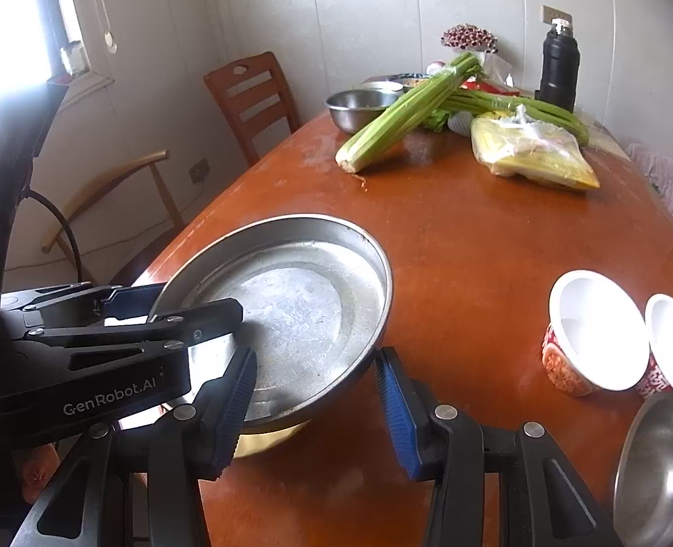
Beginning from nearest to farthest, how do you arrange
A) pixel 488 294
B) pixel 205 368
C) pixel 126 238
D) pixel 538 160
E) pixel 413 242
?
pixel 205 368 < pixel 488 294 < pixel 413 242 < pixel 538 160 < pixel 126 238

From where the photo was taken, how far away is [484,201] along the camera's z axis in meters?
0.359

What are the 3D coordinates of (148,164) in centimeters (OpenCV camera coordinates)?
(-56.5, -33.5, 75.5)

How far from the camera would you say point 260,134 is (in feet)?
4.404

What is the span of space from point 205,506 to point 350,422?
4.95 inches

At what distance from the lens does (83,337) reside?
8.0cm

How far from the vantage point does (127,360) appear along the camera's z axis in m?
0.072

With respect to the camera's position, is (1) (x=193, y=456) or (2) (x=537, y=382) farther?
(2) (x=537, y=382)

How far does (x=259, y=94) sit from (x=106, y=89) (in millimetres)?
599

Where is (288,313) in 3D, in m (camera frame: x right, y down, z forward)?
(-0.025, 0.021, 0.157)

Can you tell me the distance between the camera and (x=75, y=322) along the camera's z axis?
0.115 meters

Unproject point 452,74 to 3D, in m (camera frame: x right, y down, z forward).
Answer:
(0.216, -0.357, 0.436)

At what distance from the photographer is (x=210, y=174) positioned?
1232mm

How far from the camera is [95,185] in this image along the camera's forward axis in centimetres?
67.7

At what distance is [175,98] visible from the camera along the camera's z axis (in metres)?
0.919

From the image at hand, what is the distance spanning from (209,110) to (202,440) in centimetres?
138.9

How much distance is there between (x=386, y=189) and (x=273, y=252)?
0.250 meters

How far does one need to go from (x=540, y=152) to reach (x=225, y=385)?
0.480 metres

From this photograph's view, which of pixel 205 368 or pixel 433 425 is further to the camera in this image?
pixel 205 368

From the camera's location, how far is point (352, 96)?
559mm

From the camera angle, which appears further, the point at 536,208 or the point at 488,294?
the point at 536,208

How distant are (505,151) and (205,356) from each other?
0.429 m

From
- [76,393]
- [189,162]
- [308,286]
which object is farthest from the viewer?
[189,162]
